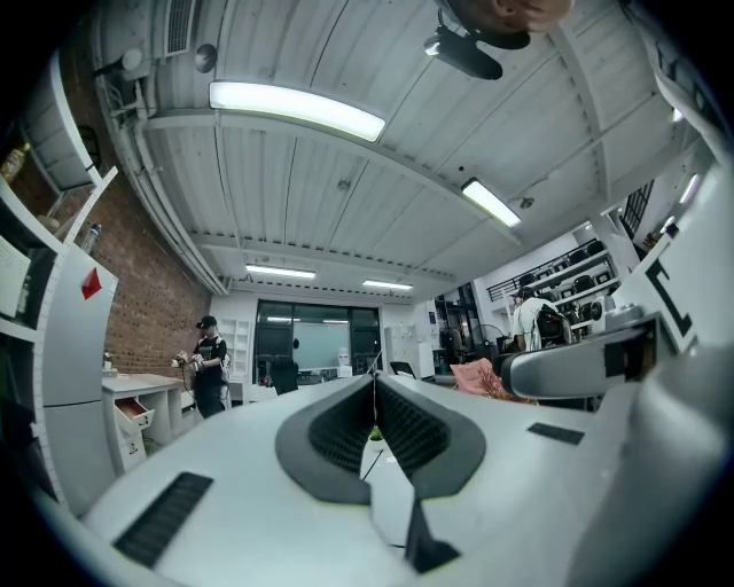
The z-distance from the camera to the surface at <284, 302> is 4.24 metres.
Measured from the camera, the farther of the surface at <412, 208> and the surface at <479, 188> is the surface at <412, 208>.
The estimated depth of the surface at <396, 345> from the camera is 4.61 metres.
